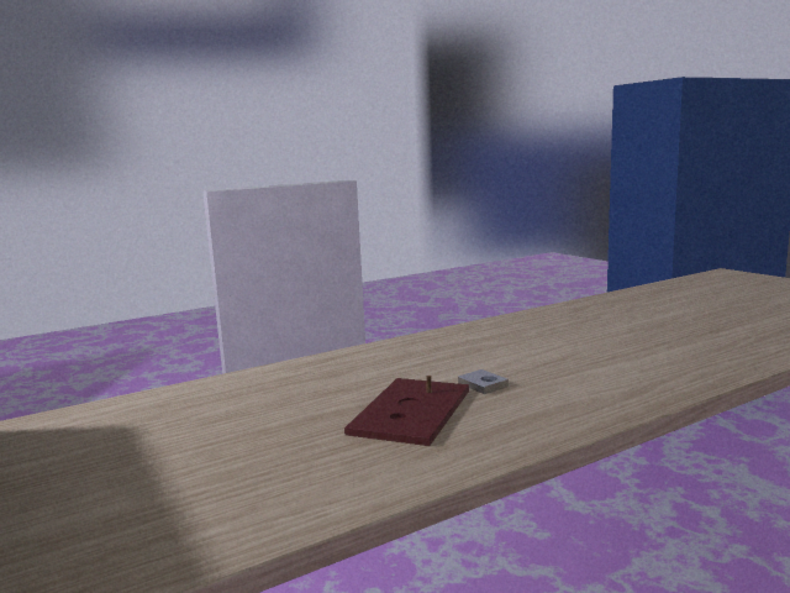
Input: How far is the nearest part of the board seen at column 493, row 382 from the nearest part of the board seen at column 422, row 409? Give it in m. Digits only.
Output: 0.009
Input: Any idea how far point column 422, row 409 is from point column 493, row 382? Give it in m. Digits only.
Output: 0.146
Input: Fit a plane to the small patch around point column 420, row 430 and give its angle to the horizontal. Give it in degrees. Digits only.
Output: 1
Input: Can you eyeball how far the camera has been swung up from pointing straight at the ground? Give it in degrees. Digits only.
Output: 77
